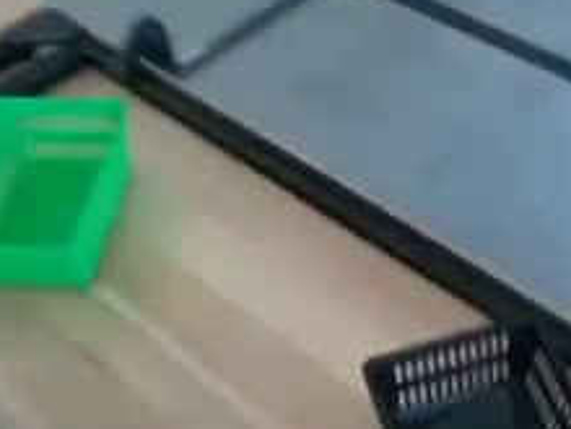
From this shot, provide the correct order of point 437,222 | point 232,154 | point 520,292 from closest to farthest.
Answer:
point 520,292 < point 232,154 < point 437,222

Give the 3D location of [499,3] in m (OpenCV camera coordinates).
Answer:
(0.605, -0.590, 2.366)

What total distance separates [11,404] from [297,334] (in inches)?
7.45

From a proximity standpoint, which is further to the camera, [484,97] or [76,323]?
[484,97]

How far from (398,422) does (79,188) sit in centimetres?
34.3

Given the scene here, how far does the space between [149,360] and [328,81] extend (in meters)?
1.681

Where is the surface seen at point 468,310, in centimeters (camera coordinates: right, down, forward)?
(12.9, 6.7, 58.0)

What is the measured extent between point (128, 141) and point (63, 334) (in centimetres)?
19.4

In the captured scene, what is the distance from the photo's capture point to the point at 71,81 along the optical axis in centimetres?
81.4

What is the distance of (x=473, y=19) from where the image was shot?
2325 millimetres

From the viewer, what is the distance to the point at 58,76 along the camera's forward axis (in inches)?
32.10

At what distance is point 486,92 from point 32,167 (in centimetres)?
156.7

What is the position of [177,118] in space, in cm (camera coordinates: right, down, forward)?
(-8.6, -7.9, 75.9)

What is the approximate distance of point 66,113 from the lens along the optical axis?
0.700 m

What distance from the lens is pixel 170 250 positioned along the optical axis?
25.88 inches

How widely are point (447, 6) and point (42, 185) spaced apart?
186.2 cm

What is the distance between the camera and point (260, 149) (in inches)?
27.66

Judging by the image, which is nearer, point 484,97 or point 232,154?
point 232,154

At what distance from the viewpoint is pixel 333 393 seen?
54.9 cm

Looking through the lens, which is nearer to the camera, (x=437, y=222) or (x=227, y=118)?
(x=227, y=118)

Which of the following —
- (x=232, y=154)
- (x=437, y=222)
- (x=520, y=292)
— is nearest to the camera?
(x=520, y=292)

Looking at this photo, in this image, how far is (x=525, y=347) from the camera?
52.1 centimetres

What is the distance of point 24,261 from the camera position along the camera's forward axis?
61.7cm
